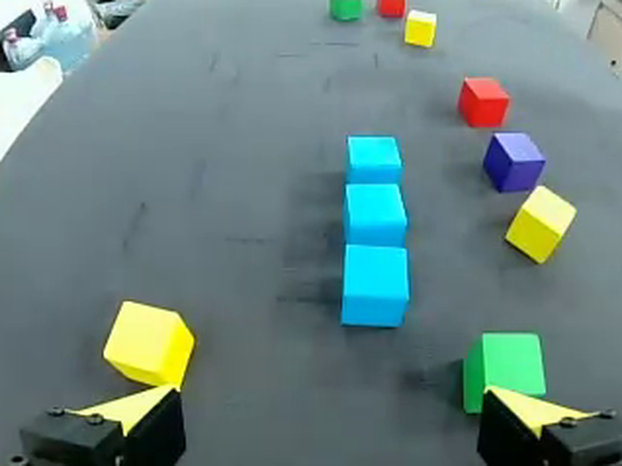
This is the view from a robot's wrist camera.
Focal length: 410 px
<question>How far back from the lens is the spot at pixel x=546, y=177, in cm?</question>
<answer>Roughly 28.1cm from the viewpoint.</answer>
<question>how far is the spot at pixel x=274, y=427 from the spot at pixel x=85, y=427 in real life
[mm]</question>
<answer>Around 124mm.</answer>
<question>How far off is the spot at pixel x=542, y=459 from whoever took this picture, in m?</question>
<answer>Roughly 0.064m.</answer>
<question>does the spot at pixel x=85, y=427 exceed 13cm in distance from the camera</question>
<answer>no</answer>
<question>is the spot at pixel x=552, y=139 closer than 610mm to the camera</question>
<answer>yes</answer>
